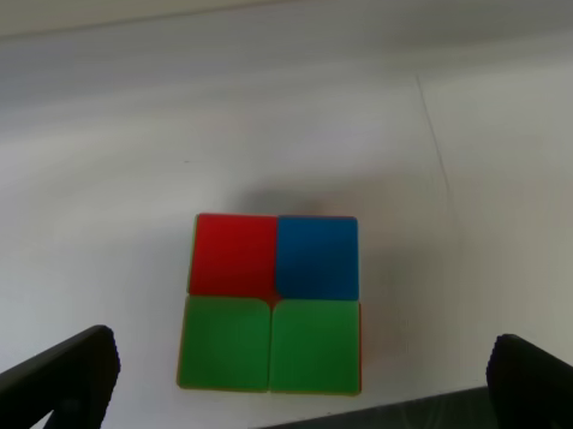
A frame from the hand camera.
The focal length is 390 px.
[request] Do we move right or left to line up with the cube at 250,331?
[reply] left
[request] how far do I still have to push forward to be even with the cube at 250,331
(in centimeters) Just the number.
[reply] 1.4
